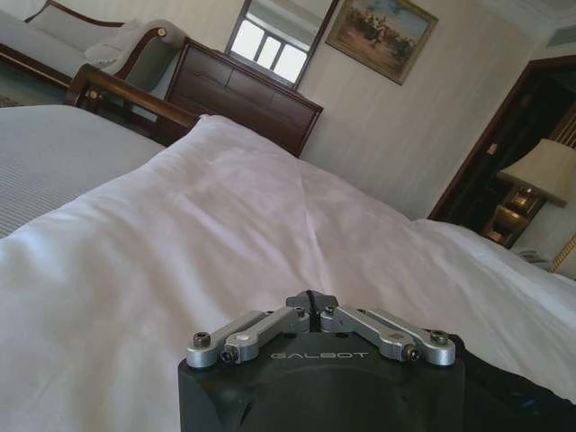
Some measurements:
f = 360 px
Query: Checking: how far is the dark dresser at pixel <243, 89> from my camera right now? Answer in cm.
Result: 270.8 centimeters
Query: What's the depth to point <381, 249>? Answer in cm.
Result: 72.7 centimeters
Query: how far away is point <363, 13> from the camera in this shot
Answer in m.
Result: 2.988 meters
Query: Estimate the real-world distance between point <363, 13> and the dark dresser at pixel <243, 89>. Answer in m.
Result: 1.260 meters
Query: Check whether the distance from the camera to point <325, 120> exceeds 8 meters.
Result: no
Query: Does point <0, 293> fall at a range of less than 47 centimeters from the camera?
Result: yes
